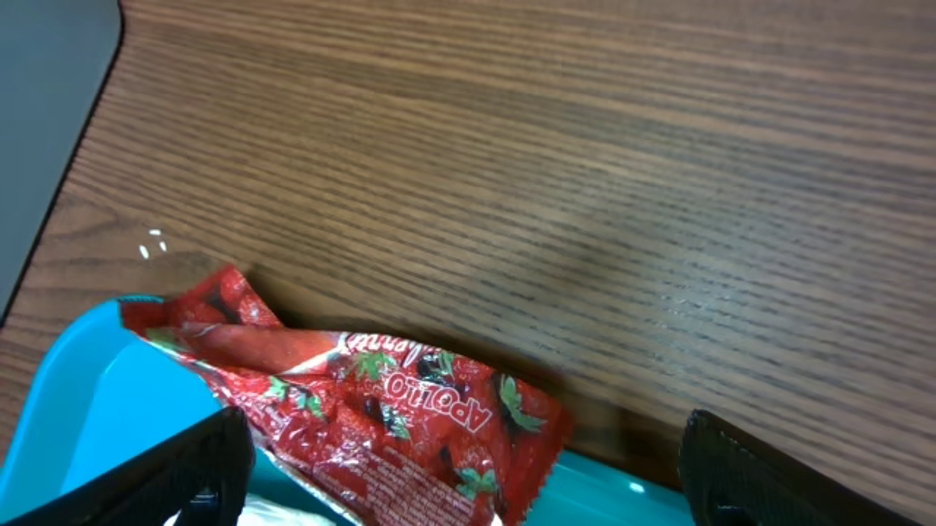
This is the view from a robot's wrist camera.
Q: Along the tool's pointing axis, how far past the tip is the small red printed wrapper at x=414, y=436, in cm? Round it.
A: 3 centimeters along the approach axis.
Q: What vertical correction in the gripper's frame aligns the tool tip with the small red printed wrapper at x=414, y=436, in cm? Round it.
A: Move 3 centimeters down.
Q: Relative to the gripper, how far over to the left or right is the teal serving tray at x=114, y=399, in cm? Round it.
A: 14 centimeters left, more or less.
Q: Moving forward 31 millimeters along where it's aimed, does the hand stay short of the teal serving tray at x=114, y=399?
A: yes
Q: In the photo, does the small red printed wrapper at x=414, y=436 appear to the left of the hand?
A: yes
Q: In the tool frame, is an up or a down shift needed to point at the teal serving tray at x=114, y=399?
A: Move down.
